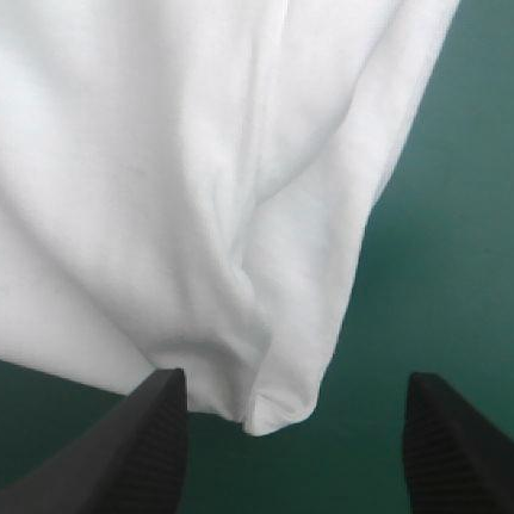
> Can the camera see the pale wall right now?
no
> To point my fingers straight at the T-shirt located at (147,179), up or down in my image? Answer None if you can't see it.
up
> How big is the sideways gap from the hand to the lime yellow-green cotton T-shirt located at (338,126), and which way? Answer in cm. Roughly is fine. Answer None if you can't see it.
None
